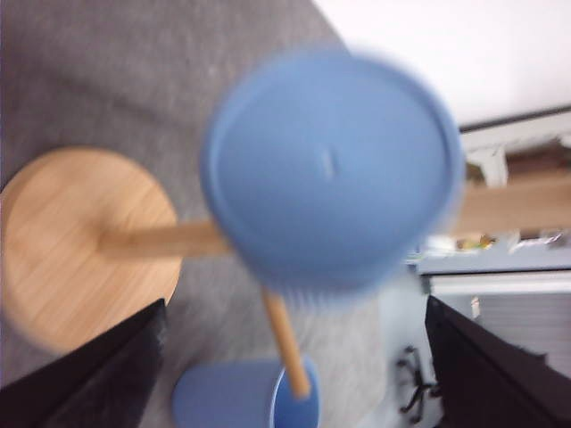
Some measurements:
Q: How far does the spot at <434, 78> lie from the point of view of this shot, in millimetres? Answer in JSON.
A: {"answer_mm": 1137}
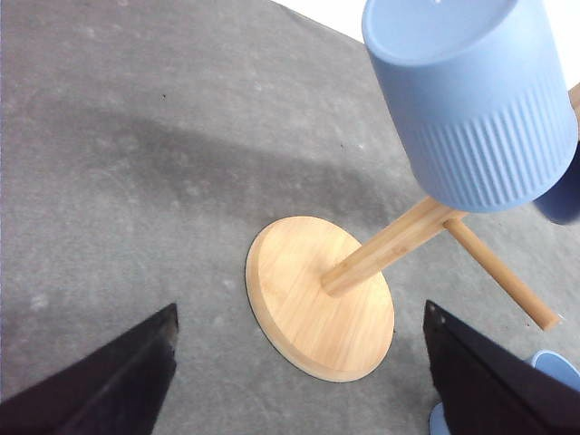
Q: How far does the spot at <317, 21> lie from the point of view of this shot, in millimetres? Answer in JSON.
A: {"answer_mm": 715}
